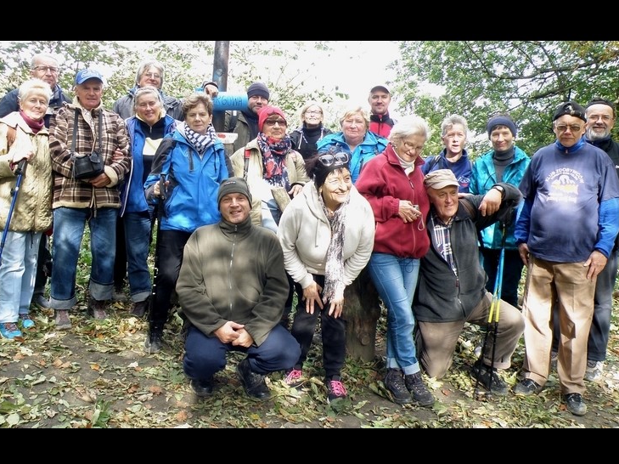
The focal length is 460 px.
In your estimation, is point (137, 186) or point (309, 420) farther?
point (137, 186)

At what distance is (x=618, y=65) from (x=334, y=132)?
23.0ft

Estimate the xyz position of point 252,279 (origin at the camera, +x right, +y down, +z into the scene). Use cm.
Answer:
(-46, 38, 369)

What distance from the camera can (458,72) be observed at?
1176cm

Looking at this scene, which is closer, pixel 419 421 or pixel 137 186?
pixel 419 421

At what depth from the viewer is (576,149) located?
403cm

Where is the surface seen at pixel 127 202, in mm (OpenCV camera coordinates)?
(-1906, -307, 4774)

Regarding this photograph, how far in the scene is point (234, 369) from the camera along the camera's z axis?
4199 millimetres

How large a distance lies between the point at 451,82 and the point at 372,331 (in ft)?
31.4

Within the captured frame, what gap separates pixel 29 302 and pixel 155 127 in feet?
7.17

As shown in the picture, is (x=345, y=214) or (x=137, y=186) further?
(x=137, y=186)

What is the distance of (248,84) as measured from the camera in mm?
11215

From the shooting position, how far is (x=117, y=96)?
9028 millimetres

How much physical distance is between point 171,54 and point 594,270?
32.2 ft

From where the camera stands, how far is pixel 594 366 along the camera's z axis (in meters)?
4.64

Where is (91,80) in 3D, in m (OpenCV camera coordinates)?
(-2.13, -1.48, 4.46)

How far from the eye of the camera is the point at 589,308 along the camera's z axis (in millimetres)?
4057

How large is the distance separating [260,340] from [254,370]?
315 mm

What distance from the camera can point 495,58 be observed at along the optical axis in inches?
441

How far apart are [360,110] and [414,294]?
199 cm

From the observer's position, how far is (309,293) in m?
3.79
